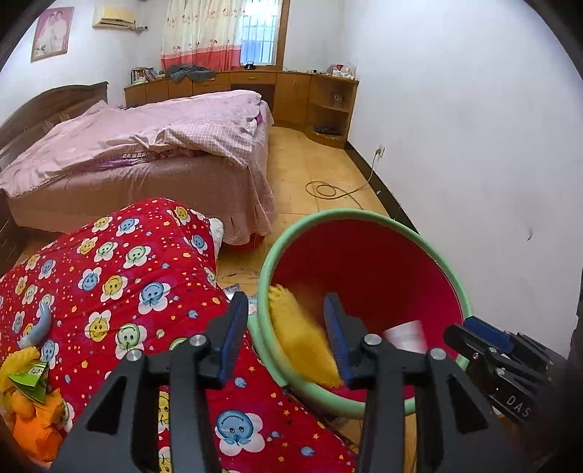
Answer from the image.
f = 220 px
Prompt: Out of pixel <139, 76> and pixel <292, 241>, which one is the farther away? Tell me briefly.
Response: The more distant is pixel <139, 76>.

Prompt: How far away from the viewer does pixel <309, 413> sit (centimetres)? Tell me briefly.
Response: Estimated at 13.4 cm.

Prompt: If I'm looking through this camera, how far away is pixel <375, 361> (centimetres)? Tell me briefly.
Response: I'd say 6.7 cm.

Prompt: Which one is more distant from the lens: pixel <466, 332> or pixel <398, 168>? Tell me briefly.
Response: pixel <398, 168>

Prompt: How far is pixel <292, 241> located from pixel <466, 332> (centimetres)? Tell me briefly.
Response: 19.6 cm

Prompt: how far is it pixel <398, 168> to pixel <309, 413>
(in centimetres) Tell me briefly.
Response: approx 146.4 cm

